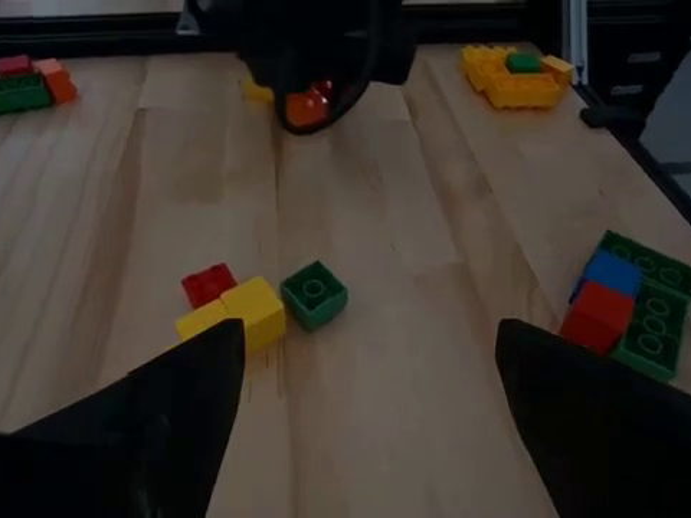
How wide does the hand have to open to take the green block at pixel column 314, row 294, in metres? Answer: 0.036 metres wide.
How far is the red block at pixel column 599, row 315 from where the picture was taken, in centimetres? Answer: About 28.3 centimetres from the camera.
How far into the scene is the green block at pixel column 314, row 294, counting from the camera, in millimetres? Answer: Its depth is about 308 millimetres.
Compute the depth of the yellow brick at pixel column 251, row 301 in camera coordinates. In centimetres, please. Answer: I'd say 28.6 centimetres.
